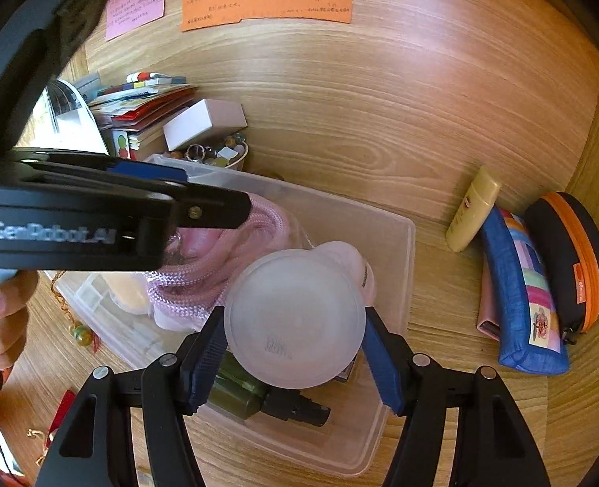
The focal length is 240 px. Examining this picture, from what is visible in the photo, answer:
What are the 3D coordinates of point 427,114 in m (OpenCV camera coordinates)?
(0.132, -0.133, 0.201)

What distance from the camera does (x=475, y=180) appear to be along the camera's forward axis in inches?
7.93

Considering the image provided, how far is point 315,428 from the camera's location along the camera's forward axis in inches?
5.00

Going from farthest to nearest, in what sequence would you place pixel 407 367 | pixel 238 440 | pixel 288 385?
1. pixel 238 440
2. pixel 288 385
3. pixel 407 367

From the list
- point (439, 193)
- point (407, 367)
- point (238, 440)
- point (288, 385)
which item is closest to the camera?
point (407, 367)

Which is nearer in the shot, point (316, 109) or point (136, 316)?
point (136, 316)

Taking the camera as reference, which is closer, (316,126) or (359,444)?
(359,444)

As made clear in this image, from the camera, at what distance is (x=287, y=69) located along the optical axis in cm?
21.3

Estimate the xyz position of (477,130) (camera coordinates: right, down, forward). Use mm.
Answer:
(188, -121, 186)

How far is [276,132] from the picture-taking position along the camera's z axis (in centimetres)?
27.1

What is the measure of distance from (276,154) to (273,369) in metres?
0.258

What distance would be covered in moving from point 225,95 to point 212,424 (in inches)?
13.01

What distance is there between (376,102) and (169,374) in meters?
0.269

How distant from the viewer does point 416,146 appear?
0.229 metres

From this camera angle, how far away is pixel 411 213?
0.933ft

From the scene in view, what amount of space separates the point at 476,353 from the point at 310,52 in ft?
1.083

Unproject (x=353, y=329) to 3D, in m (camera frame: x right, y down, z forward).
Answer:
(0.024, 0.037, 0.100)

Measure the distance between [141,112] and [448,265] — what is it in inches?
14.35

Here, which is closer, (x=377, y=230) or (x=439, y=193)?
(x=377, y=230)

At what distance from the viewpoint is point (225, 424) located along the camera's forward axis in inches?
4.86

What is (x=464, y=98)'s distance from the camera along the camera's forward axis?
0.171m

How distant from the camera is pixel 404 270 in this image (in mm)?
134

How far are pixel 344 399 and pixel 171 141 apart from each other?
29.8 cm
